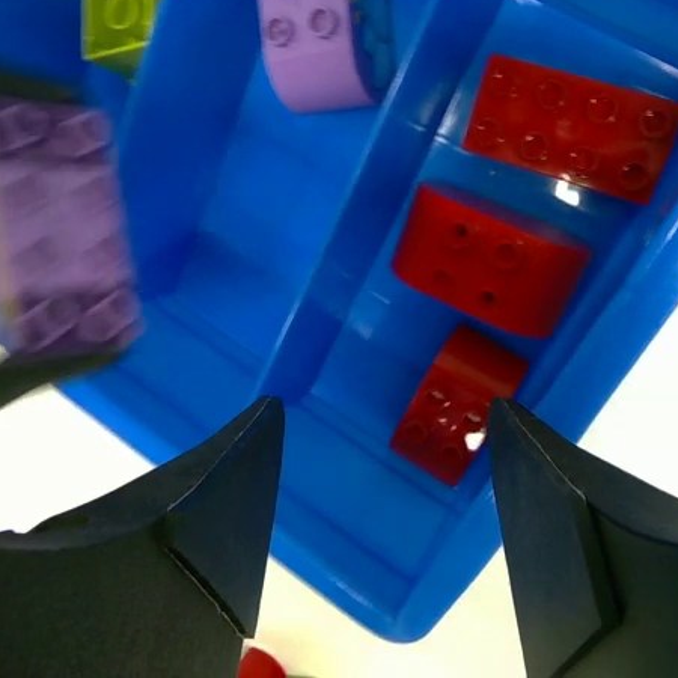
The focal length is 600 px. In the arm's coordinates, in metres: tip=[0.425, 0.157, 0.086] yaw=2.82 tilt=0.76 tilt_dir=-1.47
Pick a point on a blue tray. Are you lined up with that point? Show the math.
Blue tray: at (268, 211)
Going straight down, the gripper lands at: (464, 344)
Offset right in the image ≈ -0.088 m
Offset up in the image ≈ 0.050 m
Image right, in the arm's axes = (cos(yaw), sin(yaw)) = (cos(2.82), sin(2.82)) = (-0.949, 0.316)
Image up, in the arm's axes = (-sin(yaw), cos(yaw)) = (-0.316, -0.949)
Move = offset right × image right + offset up × image up = -0.088 × (-0.949, 0.316) + 0.050 × (-0.316, -0.949) = (0.068, -0.075) m
Target = tip + move = (0.425, 0.157) + (0.068, -0.075) = (0.493, 0.082) m
Length of the move = √(0.068² + (-0.075)²) = 0.101 m
Lined up (within 0.02 m)? 0.101 ≥ 0.02, so no
